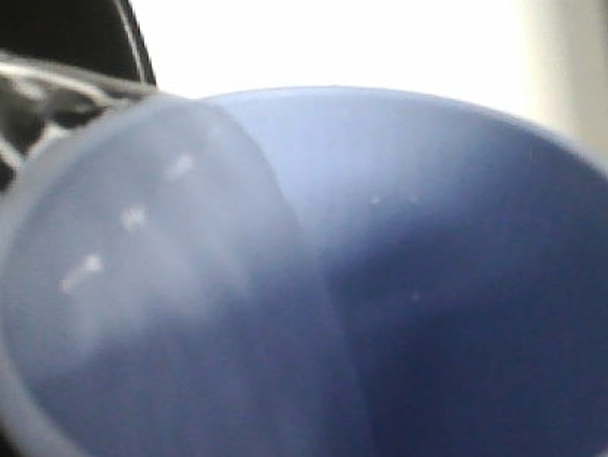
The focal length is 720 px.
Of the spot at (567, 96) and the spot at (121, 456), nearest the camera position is the spot at (121, 456).
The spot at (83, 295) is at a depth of 3.9 in.
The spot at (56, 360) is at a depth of 3.5 in.
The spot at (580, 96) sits 13.7 in from the camera.
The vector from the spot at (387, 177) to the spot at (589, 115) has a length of 10.5 in.
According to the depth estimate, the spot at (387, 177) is 4.4 in from the camera.
